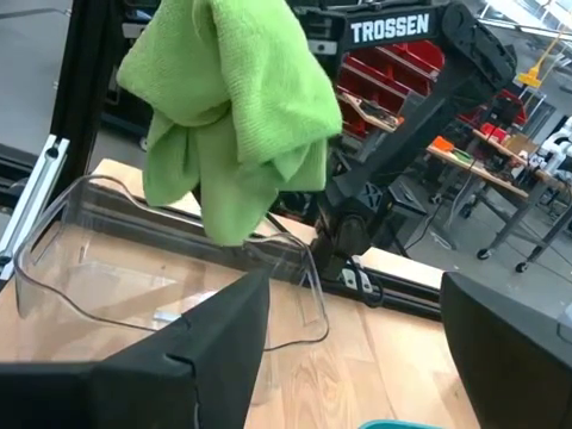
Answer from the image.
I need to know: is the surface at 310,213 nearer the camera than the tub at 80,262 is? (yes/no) no
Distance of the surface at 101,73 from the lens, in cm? Approximately 39.6 centimetres.
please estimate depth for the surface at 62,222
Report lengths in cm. 47.1 centimetres.
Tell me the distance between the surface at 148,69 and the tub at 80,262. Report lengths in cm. Looks like 31.4 centimetres.
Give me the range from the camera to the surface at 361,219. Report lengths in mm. The depth is 528 millimetres.
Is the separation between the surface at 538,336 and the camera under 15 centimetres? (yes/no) yes
